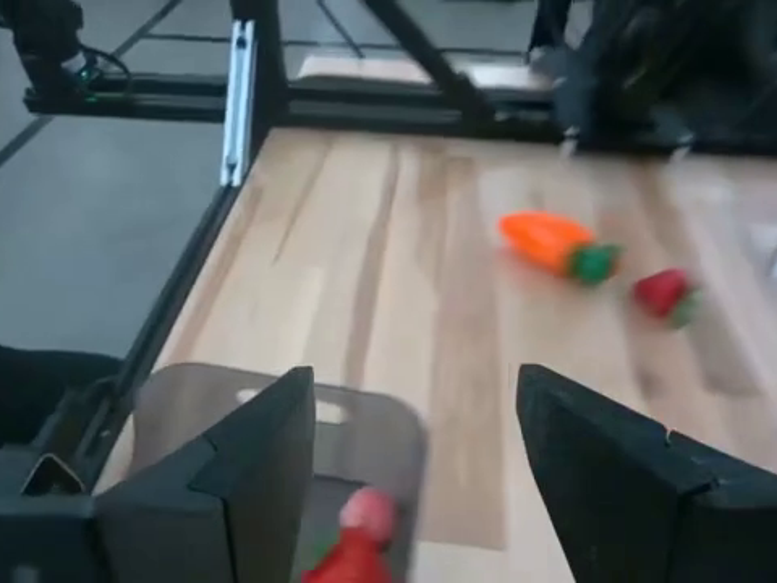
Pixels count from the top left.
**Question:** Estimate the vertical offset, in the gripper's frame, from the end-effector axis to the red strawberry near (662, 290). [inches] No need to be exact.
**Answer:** Move 3 in down.

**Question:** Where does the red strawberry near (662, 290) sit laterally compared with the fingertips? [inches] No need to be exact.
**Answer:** 8 in right, more or less.

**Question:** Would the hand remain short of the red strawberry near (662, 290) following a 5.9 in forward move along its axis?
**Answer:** Yes

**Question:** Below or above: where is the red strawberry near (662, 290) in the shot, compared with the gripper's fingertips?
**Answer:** In the shot, the red strawberry near (662, 290) is above the gripper's fingertips.

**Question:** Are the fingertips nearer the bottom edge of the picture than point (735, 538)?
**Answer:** No.

